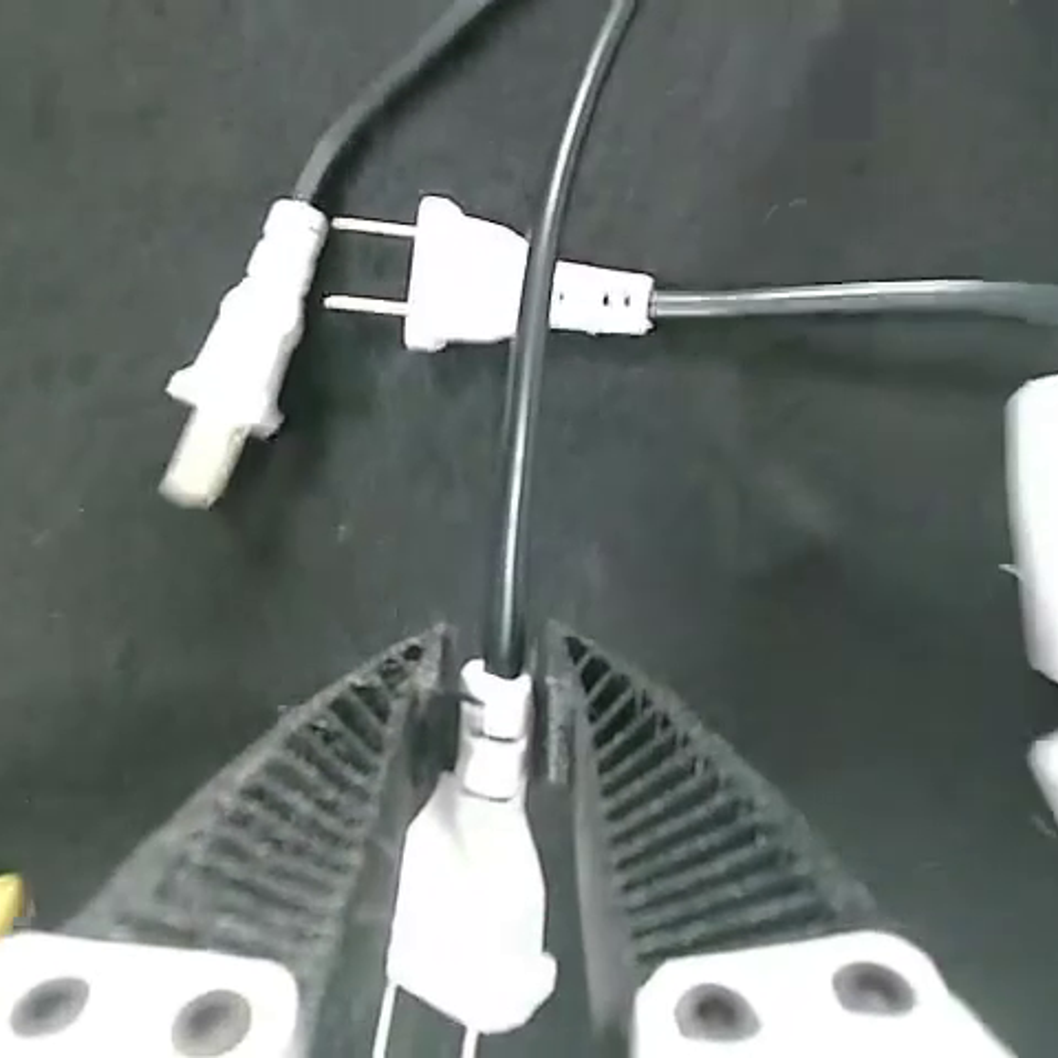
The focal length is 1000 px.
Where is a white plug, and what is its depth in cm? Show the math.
Position in the image: (230, 386)
Endpoints: (169, 496), (327, 226)
Span in pixels = sqrt((327 - 169)^2 + (496 - 226)^2) = 313 px
Actual span ≈ 5.6 cm
Depth = focal length * actual span / span in pixels = 1000 * 5.6 / 313 = 17.9 cm
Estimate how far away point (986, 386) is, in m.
0.16
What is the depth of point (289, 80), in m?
0.17
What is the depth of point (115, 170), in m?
0.18
